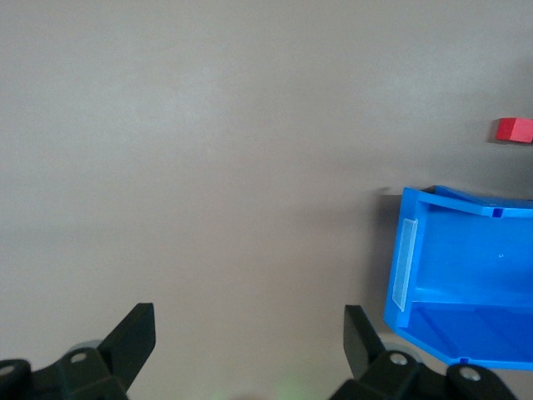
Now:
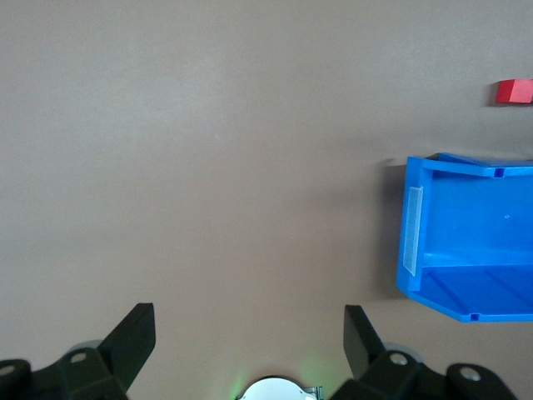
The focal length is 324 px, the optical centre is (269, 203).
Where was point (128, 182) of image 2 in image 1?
[112, 189]
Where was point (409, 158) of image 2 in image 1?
[405, 189]
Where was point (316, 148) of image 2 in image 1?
[310, 171]
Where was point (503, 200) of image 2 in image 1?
[498, 239]
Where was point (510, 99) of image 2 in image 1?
[511, 137]
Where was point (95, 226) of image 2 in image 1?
[73, 233]
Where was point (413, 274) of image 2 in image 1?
[402, 309]
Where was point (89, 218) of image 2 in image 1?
[68, 224]
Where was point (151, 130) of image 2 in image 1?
[141, 138]
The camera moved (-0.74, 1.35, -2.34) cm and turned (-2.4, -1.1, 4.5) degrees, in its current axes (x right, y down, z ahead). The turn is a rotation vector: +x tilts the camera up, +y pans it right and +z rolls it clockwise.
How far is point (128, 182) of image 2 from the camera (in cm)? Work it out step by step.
Same point in image 1: (112, 189)
Lens distortion: small
With the camera's turn undone = (112, 189) rotated by (2.4, 1.1, -4.5) degrees = (118, 188)
Shift in x = 118 - 128 = -10 px
Pixels from centre = 118 - 269 = -151 px
Depth = (focal length * move right - pixels from centre * move ahead) / shift = (324 * (-0.74) - (-151) * (-2.34)) / (-10) = (-239.76 - 353.34) / (-10) = -593.1 / (-10) = 59.3 cm
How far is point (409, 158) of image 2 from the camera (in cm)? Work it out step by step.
Same point in image 1: (405, 189)
Lens distortion: small
With the camera's turn undone = (405, 189) rotated by (2.4, 1.1, -4.5) degrees = (411, 164)
Shift in y = 164 - 158 = 6 px, too small to triangulate
Estimated depth ~ 53.4 cm
